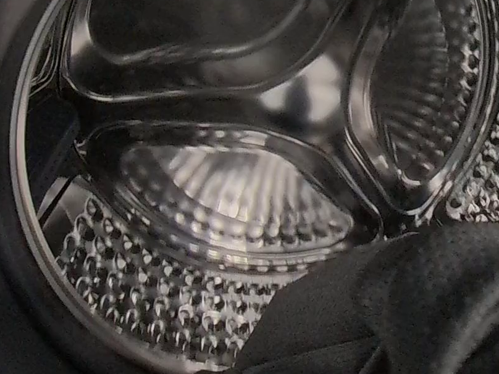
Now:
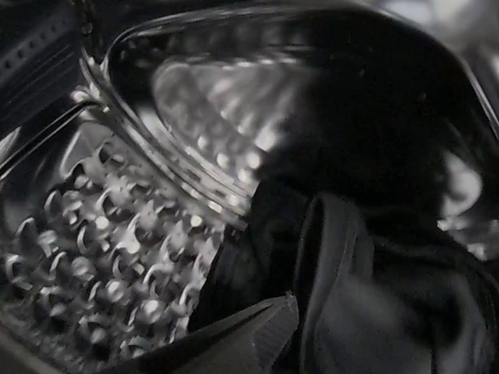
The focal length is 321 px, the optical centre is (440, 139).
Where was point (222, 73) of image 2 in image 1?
[173, 154]
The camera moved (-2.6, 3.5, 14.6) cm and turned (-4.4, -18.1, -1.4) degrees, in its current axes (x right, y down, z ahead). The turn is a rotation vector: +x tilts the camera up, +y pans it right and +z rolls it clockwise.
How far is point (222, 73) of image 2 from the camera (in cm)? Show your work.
Match in image 1: (173, 154)
Lens distortion: too large to triangulate
Depth by eye ≈ 19.2 cm
